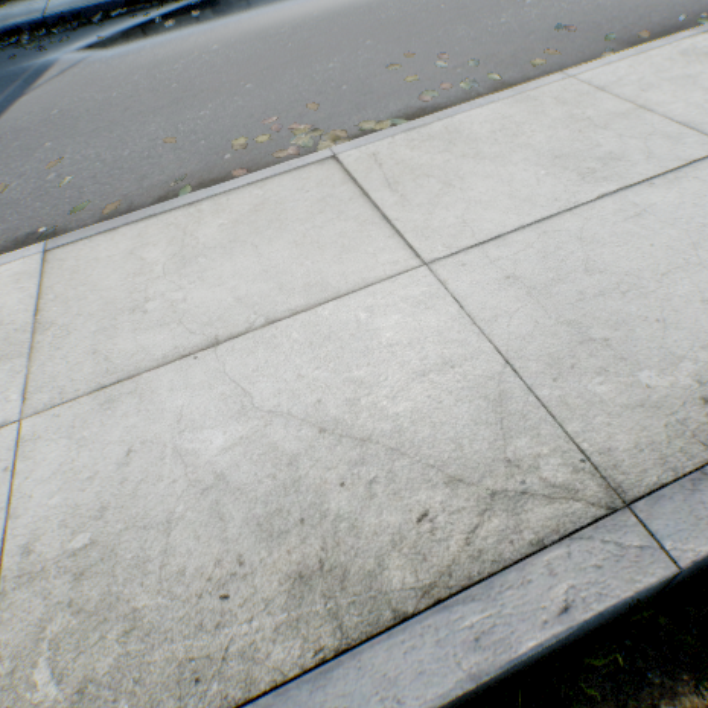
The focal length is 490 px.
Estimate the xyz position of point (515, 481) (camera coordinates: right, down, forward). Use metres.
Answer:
(0.52, 0.40, 1.56)

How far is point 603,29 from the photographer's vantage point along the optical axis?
440 centimetres

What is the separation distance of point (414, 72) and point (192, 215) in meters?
2.80

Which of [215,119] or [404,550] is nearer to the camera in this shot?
[404,550]

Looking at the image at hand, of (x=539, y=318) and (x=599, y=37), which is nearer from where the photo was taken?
(x=539, y=318)

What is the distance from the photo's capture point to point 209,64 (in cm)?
556

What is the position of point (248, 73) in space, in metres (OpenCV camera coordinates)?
(-1.12, -3.02, 5.14)

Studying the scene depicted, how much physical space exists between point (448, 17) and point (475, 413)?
549cm

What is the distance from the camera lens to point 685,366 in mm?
1712

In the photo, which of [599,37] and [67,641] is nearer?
[67,641]

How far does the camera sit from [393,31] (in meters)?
5.34

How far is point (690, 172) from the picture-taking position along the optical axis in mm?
2434

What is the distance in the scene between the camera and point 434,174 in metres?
2.83

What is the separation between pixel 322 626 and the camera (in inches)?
54.9

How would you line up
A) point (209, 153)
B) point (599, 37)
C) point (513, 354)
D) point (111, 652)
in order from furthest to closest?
point (599, 37)
point (209, 153)
point (513, 354)
point (111, 652)

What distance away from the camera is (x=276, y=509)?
1.64 meters

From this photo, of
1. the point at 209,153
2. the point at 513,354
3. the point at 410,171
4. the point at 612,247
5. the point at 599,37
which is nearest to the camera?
the point at 513,354

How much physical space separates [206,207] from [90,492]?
6.05ft

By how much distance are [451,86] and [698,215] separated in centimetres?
265

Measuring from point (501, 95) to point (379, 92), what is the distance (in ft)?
4.28

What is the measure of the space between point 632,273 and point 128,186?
3587 mm

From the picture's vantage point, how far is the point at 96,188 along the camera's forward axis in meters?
3.89

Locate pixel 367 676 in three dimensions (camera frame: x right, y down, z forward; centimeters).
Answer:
(4, 83, 130)
